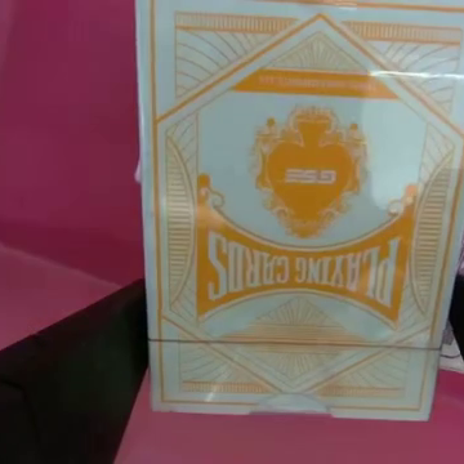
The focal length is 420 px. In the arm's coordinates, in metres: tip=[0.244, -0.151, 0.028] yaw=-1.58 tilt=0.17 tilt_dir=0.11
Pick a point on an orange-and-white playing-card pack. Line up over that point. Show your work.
Orange-and-white playing-card pack: pixel (313, 97)
Where the gripper would land: (313, 300)
Offset right in the picture ≈ -0.002 m
Offset up in the picture ≈ 0.049 m
Picture right, in the arm's axes = (cos(yaw), sin(yaw)) = (cos(-1.58), sin(-1.58)) = (-0.009, -1.000)
Picture up, in the arm's axes = (-sin(yaw), cos(yaw)) = (1.000, -0.009)
Move = offset right × picture right + offset up × picture up = -0.002 × (-0.009, -1.000) + 0.049 × (1.000, -0.009) = (0.049, 0.002) m
New position = tip + move = (0.244, -0.151) + (0.049, 0.002) = (0.293, -0.149) m
Distance to move = √(0.049² + 0.002²) = 0.049 m
Lined up before moving (within 0.02 m)? 0.049 ≥ 0.02, so no
